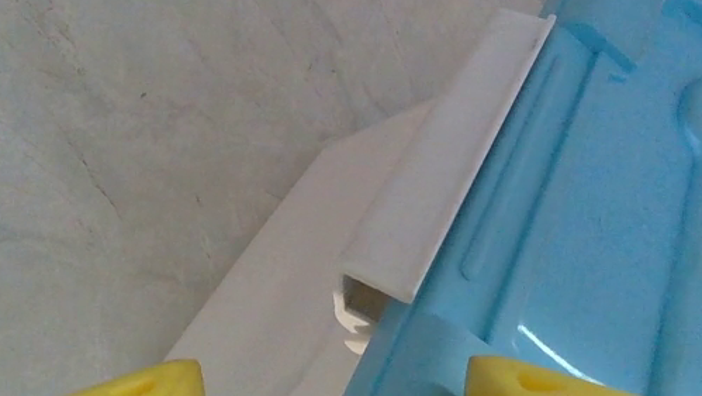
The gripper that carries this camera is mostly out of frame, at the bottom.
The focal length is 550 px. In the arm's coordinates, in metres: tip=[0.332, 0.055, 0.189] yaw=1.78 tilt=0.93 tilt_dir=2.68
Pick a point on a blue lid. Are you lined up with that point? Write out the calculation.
Blue lid: at (612, 254)
Spot straight below the gripper: (332, 387)
Offset right in the image ≈ 0.071 m
Offset up in the image ≈ 0.025 m
Image right, in the arm's axes = (cos(yaw), sin(yaw)) = (cos(1.78), sin(1.78)) = (-0.208, 0.978)
Image up, in the arm's axes = (-sin(yaw), cos(yaw)) = (-0.978, -0.208)
Move = offset right × image right + offset up × image up = 0.071 × (-0.208, 0.978) + 0.025 × (-0.978, -0.208) = (-0.039, 0.064) m
New position = tip + move = (0.332, 0.055) + (-0.039, 0.064) = (0.293, 0.119) m
Distance to move = √((-0.039)² + 0.064²) = 0.075 m
Lined up (within 0.02 m)? 0.075 ≥ 0.02, so no
